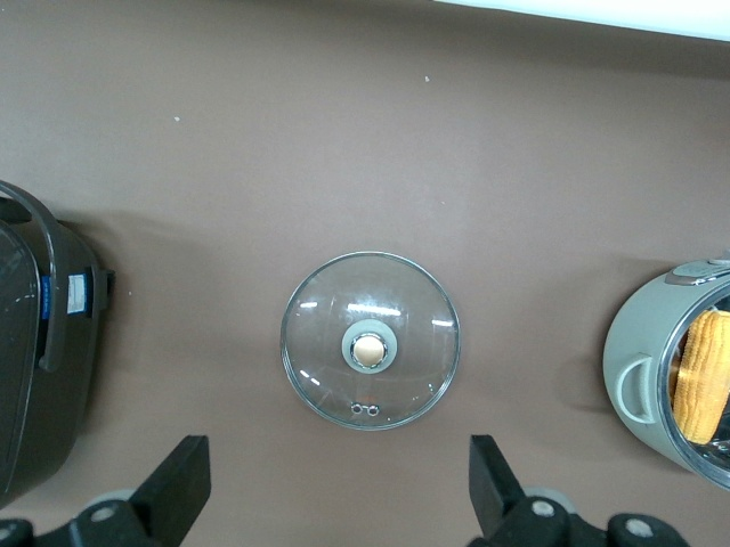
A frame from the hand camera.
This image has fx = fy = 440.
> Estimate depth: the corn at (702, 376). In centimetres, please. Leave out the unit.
50.8
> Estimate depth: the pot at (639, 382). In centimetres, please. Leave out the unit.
49.1
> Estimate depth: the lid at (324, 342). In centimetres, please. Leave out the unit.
59.5
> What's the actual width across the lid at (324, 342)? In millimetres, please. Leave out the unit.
239
